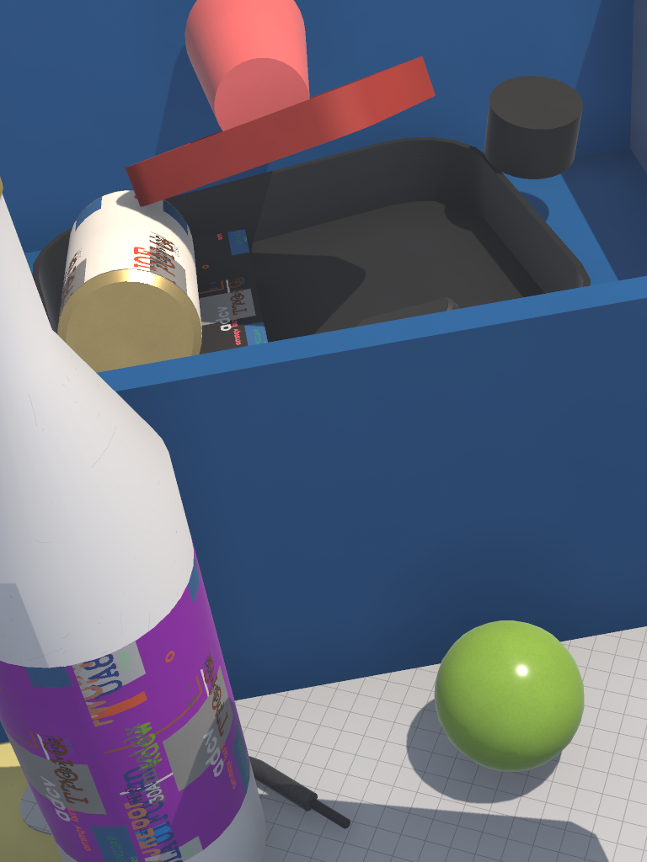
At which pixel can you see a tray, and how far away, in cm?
(282, 132), 61.9 cm

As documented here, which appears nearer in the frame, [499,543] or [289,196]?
[499,543]

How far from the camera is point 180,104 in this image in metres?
0.808

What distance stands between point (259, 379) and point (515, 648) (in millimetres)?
139

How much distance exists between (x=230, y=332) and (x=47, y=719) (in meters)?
0.323

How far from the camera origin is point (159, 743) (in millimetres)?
424

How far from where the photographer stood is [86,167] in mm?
826

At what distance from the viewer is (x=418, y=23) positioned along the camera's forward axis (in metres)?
0.794

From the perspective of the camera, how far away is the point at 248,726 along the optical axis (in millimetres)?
553

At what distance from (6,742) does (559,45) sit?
522 millimetres

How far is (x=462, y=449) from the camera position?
0.491 m

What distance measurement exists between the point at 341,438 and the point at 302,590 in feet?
0.253

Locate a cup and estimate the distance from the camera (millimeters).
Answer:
(248, 56), 672 millimeters

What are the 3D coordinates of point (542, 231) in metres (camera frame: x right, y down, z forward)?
(0.118, -0.107, 0.724)

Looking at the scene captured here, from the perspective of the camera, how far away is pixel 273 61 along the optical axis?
67.1 cm

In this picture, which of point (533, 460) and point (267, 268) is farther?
point (267, 268)

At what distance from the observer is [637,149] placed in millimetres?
849

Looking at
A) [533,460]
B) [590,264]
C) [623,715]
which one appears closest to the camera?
[533,460]

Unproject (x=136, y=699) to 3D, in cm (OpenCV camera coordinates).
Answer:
(-5.7, 8.2, 40.7)
